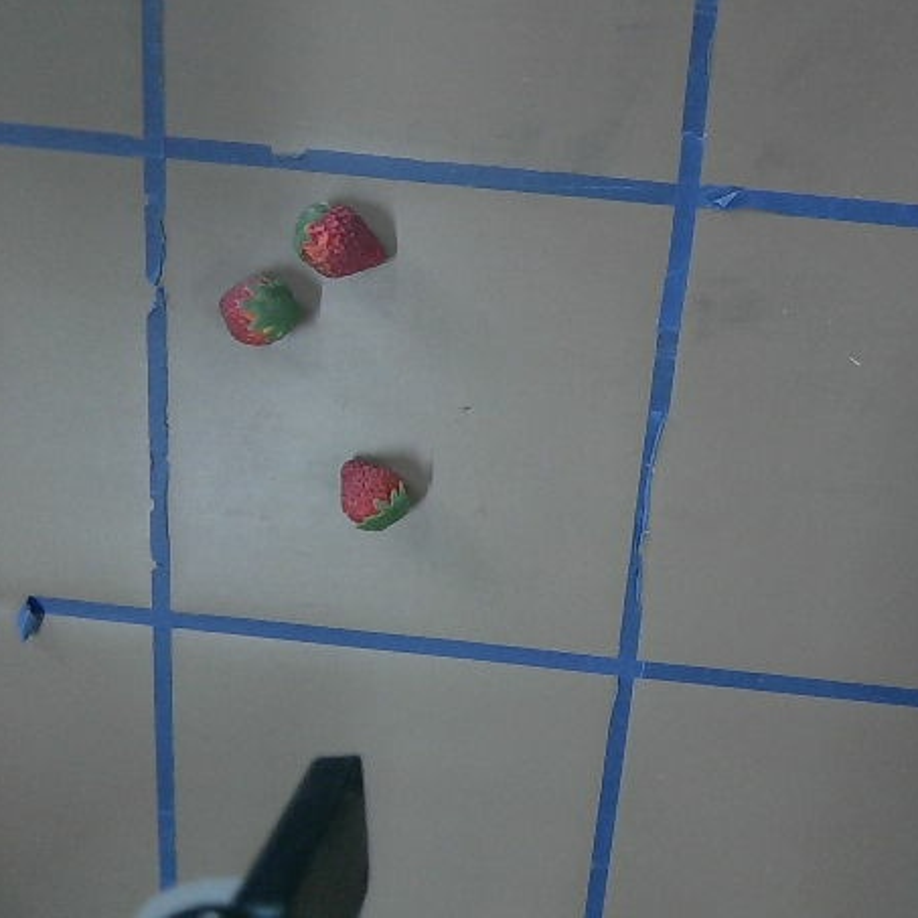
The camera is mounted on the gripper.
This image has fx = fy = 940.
Relative to the end effector, the strawberry located at (335, 240) falls on the left.
In the gripper's forward direction, the gap from the tips to the strawberry located at (335, 240) measures 260 mm.
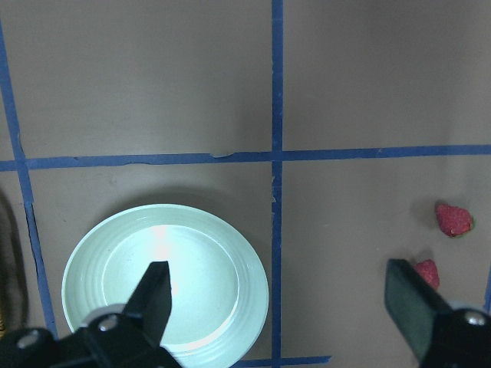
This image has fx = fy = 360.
Relative to the end effector, the strawberry located at (456, 221) falls on the right.
In the gripper's forward direction, the gap from the tips to the strawberry located at (456, 221) measures 186 mm.
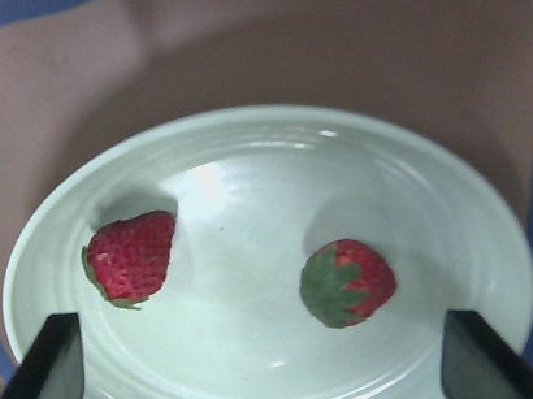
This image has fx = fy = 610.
Relative to the end effector, the plate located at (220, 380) falls on the left.
In the gripper's forward direction, the gap from the tips to the strawberry located at (350, 281) measures 50 mm.
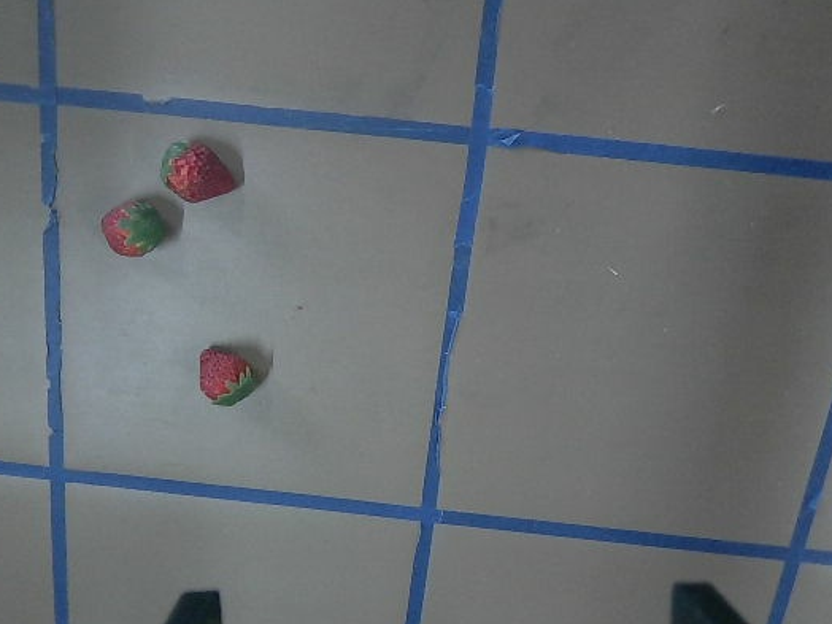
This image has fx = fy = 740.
Relative to the end effector, the strawberry located at (196, 173) falls on the left.
In the gripper's forward direction, the gap from the tips to the strawberry located at (196, 173) measures 248 mm.
